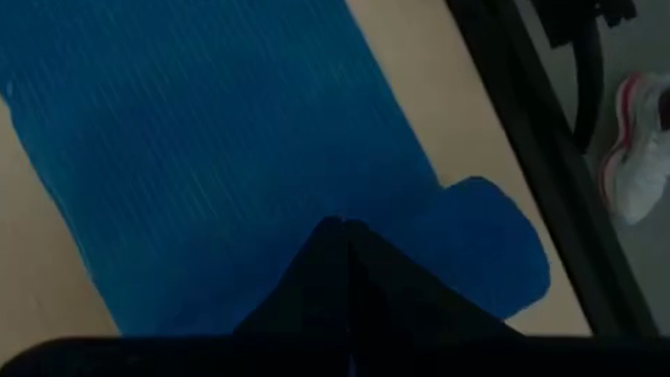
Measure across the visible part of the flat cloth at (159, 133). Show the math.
Physical size ≈ 9.8 cm
Edges: (50, 191), (357, 29)
Size in the image = √((357 - 50)² + (191 - 29)²) = 347 px
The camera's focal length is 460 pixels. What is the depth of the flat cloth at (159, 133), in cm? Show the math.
Distance = focal length × physical size / size in the image = 460 × 9.8 / 347 = 13.0 cm
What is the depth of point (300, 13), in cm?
13.4
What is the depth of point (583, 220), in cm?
14.3
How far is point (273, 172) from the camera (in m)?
0.132
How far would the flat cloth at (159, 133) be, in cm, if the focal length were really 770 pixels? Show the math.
Distance = focal length × physical size / size in the image = 770 × 9.8 / 347 = 21.7 cm
